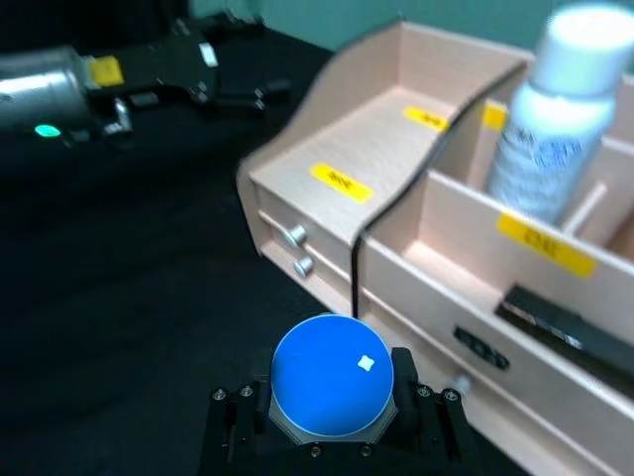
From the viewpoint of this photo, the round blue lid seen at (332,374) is 15.4 cm away.
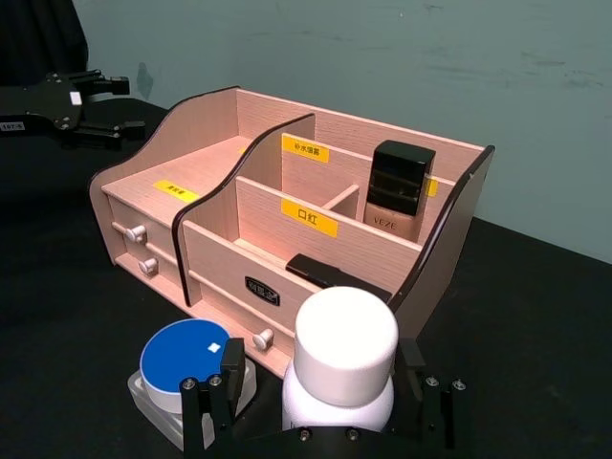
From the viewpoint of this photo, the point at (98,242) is 40.1 cm away.
